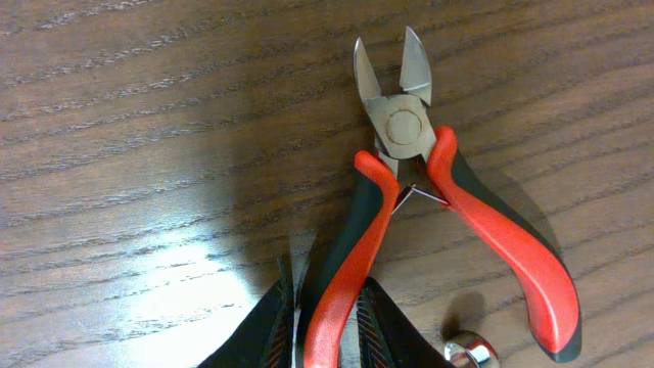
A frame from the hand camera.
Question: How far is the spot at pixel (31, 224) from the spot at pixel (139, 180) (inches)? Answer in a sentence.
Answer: Measured point to point, the spot at pixel (31, 224) and the spot at pixel (139, 180) are 1.3in apart.

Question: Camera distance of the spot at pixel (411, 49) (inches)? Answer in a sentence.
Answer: From the viewpoint of this photo, the spot at pixel (411, 49) is 3.2in away.

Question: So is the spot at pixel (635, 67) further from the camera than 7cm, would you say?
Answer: Yes

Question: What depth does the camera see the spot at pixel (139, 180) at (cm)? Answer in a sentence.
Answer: Measured from the camera, the spot at pixel (139, 180) is 8.6cm away.

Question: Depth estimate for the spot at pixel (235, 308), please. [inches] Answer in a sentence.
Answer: The camera is separated from the spot at pixel (235, 308) by 3.9in.

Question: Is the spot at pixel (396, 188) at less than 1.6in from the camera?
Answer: No

